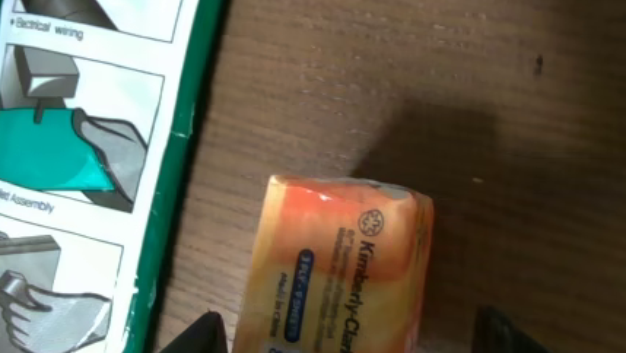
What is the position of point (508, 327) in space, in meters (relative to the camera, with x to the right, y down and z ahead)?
(0.034, 0.026, 0.080)

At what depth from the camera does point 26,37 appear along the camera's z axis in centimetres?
13.9

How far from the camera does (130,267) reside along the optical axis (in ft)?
0.427

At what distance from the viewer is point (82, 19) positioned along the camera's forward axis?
0.135m

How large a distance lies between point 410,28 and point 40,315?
127mm

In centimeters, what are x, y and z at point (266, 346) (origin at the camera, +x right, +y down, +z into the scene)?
(-0.7, 2.6, 7.3)

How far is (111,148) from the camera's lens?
13.2 centimetres

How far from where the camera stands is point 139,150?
131mm

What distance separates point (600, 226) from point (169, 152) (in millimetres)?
110

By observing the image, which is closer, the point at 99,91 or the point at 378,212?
the point at 378,212

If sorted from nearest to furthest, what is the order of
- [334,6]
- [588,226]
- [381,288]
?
1. [381,288]
2. [588,226]
3. [334,6]

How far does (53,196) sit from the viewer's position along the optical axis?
134 millimetres

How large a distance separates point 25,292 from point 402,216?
4.60 inches

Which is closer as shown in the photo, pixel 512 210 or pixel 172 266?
pixel 512 210

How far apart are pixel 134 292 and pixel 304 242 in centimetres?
7.7

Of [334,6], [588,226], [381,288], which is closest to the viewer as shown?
[381,288]

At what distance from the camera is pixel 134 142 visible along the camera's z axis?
0.131 metres

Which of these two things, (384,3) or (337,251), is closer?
(337,251)

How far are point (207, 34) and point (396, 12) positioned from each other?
52 mm

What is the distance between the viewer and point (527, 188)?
0.111 m

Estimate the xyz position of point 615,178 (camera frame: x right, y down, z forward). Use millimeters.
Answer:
(70, 0, 106)

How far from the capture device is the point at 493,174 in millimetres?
114
